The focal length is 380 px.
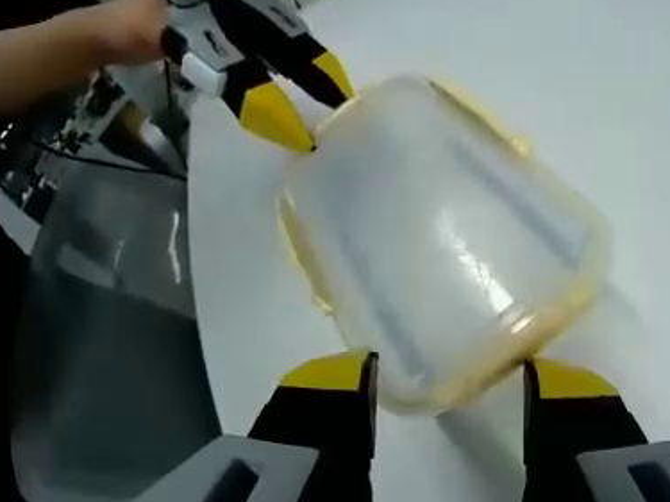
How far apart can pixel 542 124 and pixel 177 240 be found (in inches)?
18.19

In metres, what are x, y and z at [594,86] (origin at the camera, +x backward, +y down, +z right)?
(-0.203, -0.115, 0.179)

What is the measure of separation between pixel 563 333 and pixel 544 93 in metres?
0.177

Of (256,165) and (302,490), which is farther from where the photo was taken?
(256,165)

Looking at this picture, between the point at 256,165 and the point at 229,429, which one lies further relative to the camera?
the point at 256,165

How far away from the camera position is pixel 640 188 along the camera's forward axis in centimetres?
16.0

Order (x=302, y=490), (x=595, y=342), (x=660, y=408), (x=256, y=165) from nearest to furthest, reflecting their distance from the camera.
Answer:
(x=302, y=490) < (x=660, y=408) < (x=595, y=342) < (x=256, y=165)

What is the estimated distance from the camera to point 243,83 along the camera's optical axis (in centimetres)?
19.3

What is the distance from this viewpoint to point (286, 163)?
37.1 cm

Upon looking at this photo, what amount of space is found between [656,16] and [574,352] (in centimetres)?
29.5

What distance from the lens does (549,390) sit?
0.275 ft

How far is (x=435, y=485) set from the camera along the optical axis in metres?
0.168

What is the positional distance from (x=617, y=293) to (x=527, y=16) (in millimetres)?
281

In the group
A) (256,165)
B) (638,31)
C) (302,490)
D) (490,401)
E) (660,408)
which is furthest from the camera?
(256,165)

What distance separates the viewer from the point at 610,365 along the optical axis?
0.461 ft

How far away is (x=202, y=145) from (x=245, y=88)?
0.389m

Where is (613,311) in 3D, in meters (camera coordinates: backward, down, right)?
(-0.149, 0.036, 0.133)

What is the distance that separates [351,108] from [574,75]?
0.172 m

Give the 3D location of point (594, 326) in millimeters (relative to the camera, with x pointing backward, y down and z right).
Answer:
(-153, 42, 123)

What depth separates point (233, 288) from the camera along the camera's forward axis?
13.09 inches

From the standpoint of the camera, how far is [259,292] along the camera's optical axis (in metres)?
0.309

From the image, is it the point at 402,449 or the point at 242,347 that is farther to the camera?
the point at 242,347

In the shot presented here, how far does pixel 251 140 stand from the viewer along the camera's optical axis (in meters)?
0.446
